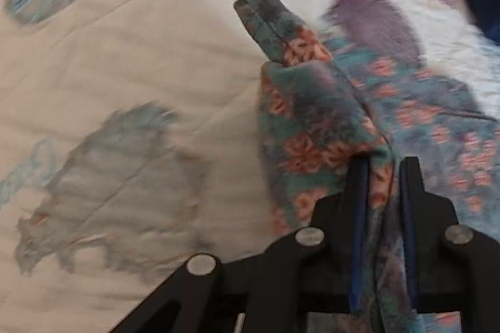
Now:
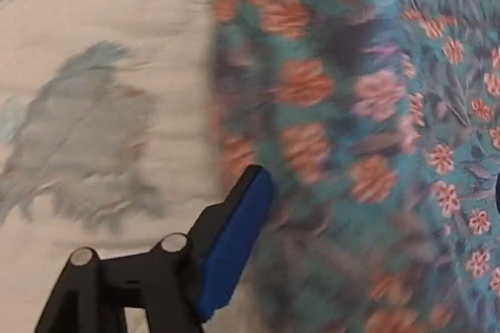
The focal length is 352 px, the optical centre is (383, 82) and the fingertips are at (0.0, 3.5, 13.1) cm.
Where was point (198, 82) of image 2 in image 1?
[247, 151]
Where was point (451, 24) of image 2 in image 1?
[437, 112]
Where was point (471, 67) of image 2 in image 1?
[451, 147]
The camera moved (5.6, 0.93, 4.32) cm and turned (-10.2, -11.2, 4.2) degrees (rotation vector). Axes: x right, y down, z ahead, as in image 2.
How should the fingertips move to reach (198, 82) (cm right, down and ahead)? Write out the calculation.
In image 1: (247, 151)
Lens distortion: too large to triangulate
Depth ≈ 15.7 cm
Right of the camera ≈ -9.2 cm
Down from the camera ≈ 0.0 cm
Offset = (right, down, depth) - fingertips = (-9.2, 0.0, 15.7) - (0.0, 3.5, 13.1) = (-9.2, -3.5, 2.6) cm
Would the fingertips close on that exact spot? no
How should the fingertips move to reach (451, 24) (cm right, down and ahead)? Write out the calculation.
In image 1: (437, 112)
Lens distortion: small
With the camera's turn undone = (437, 112) rotated by (10.2, 11.2, -4.2) degrees = (511, 42)
Disparity in x = 511 - 451 = 60 px
Pixels from centre = 511 - 383 = 128 px
Depth = (focal length × move right - pixels from centre × move ahead) / disparity = (352 × 5.6 - 128 × 4.32) / 60 = (1971.2 - 552.96) / 60 = 1418.24 / 60 = 23.6 cm
Right of the camera ≈ 4.7 cm
Down from the camera ≈ -4.0 cm
Offset = (right, down, depth) - fingertips = (4.7, -4.0, 23.6) - (0.0, 3.5, 13.1) = (4.7, -7.5, 10.5) cm
Would the fingertips close on that exact spot? no
